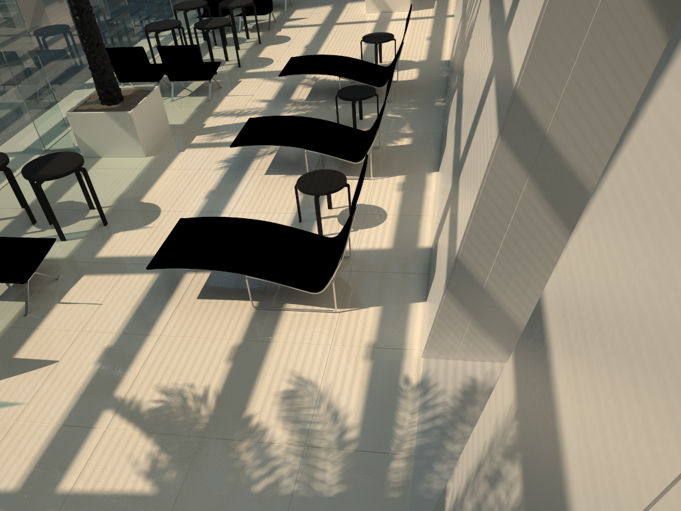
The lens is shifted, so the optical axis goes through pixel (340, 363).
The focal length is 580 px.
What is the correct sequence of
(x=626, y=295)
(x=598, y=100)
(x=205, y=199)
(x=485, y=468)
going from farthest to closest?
1. (x=205, y=199)
2. (x=598, y=100)
3. (x=485, y=468)
4. (x=626, y=295)

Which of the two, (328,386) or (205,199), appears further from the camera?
(205,199)

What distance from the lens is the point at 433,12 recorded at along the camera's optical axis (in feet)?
42.0

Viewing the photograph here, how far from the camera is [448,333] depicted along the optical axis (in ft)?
15.5

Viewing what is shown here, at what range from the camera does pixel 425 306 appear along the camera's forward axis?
547 centimetres

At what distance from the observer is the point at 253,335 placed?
535 cm

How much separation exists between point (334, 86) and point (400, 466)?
7917 millimetres

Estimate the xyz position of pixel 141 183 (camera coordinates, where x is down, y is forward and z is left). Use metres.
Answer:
(-2.42, 7.79, 2.67)

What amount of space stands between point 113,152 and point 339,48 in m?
5.45

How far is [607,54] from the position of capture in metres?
3.16

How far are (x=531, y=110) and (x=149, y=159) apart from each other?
253 inches

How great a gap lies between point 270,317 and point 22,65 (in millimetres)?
5724

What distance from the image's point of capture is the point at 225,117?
9269 mm

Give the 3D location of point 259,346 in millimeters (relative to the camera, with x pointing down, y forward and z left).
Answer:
(-148, 5228, 729)

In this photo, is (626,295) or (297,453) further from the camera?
(297,453)

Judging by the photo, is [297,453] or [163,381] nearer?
[297,453]

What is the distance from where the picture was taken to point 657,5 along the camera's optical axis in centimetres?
298

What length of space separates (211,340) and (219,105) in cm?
602

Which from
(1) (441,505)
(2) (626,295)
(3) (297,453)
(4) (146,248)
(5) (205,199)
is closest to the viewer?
(2) (626,295)

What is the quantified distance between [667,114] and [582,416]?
727mm

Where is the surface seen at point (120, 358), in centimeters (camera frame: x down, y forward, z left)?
(-4, 526, 200)

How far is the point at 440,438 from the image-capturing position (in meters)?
4.33

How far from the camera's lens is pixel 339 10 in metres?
13.5
